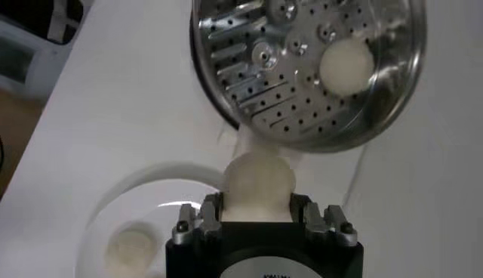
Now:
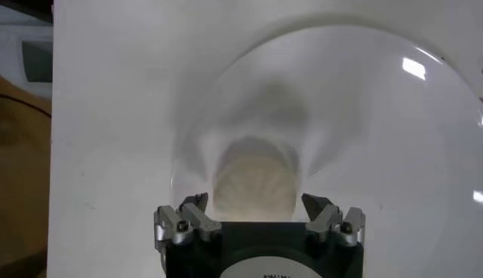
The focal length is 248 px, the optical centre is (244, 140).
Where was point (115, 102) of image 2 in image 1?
[63, 176]
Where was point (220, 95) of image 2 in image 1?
[128, 196]
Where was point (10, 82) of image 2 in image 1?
out of view
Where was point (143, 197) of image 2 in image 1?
[59, 237]
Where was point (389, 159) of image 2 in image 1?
hidden
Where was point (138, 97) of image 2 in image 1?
[79, 177]
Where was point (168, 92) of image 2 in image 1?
[100, 180]
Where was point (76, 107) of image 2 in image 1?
[35, 171]
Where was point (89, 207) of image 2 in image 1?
[17, 235]
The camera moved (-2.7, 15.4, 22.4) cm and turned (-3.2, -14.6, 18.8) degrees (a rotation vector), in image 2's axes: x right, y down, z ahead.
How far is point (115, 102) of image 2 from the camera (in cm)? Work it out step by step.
In image 1: (63, 176)
Lens distortion: small
Without the rotation = (63, 176) rotated by (3.2, 14.6, -18.8) degrees = (162, 198)
Parallax in y = 198 - 102 = 96 px
Pixels from centre = 198 - 140 = 58 px
Depth = (focal length * move down - pixels from centre * move ahead) / parallax = (248 * 15.4 - 58 * 22.4) / 96 = (3819.2 - 1299.2) / 96 = 2520 / 96 = 26.2 cm
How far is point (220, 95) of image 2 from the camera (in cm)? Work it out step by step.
In image 1: (128, 196)
Lens distortion: small
Without the rotation = (128, 196) rotated by (3.2, 14.6, -18.8) degrees = (218, 200)
Parallax in y = 200 - 95 = 105 px
Pixels from centre = 200 - 140 = 60 px
Depth = (focal length * move down - pixels from centre * move ahead) / parallax = (248 * 15.4 - 60 * 22.4) / 105 = (3819.2 - 1344) / 105 = 2475.2 / 105 = 23.6 cm
